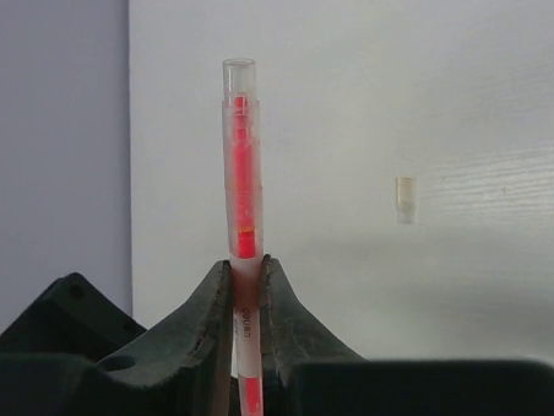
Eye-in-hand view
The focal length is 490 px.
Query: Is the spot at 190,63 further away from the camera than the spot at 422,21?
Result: yes
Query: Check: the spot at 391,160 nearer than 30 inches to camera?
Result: yes
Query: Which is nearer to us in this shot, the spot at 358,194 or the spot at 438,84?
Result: The spot at 438,84 is closest.
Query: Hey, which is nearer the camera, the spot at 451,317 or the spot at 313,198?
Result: The spot at 451,317 is nearer the lens.
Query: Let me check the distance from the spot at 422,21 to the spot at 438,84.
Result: Somewhere around 1.9 inches.
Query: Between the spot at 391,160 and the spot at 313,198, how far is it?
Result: Close to 3.5 inches.
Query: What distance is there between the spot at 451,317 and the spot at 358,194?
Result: Roughly 4.6 inches.
